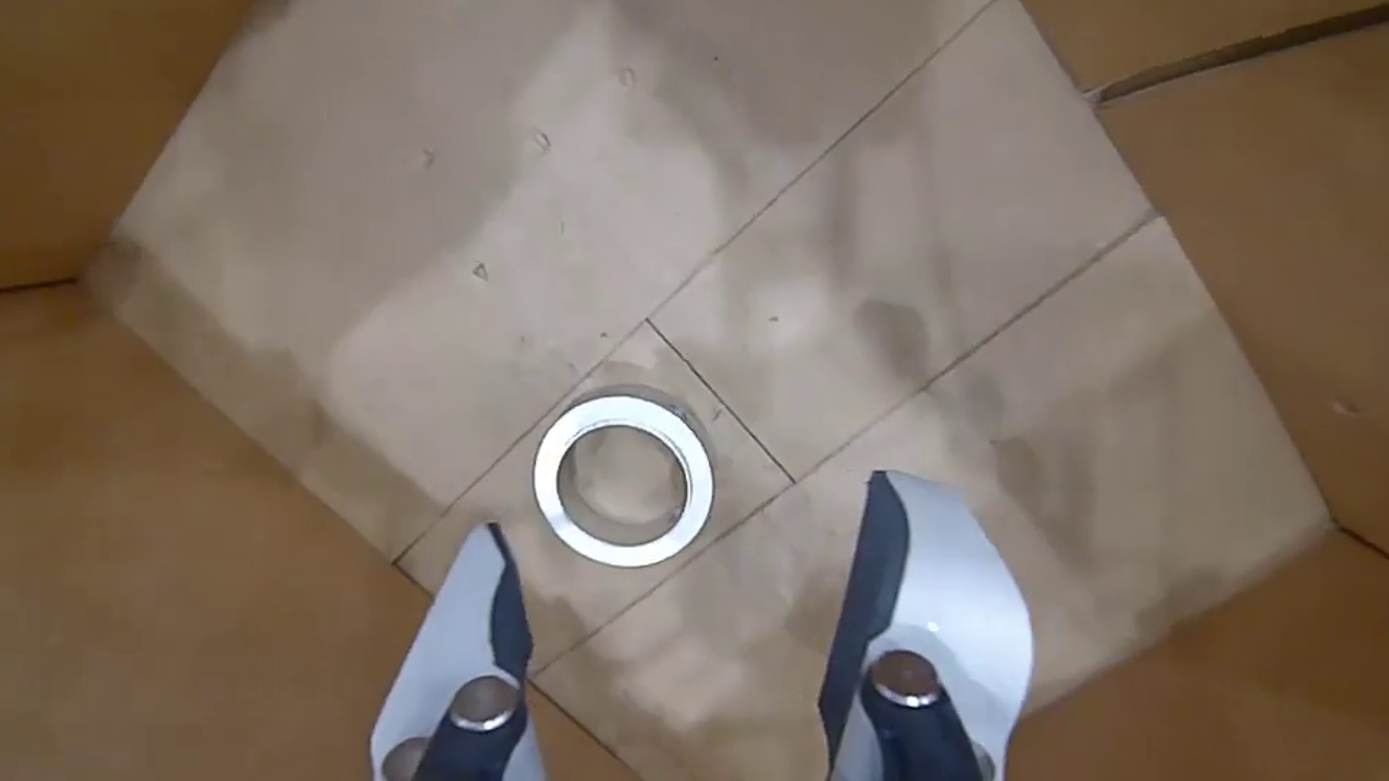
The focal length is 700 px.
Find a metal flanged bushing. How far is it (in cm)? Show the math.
Location: (620, 542)
Edges: (536, 498), (711, 463)
Size in the image = sqrt((711 - 536)^2 + (498 - 463)^2) = 178 px
Actual size: about 5.1 cm
Distance from the camera = focal length * actual size / size in the image = 700 * 5.1 / 178 = 20.1 cm
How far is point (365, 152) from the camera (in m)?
0.169
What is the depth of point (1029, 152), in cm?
16.6
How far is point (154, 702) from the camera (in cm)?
13.8
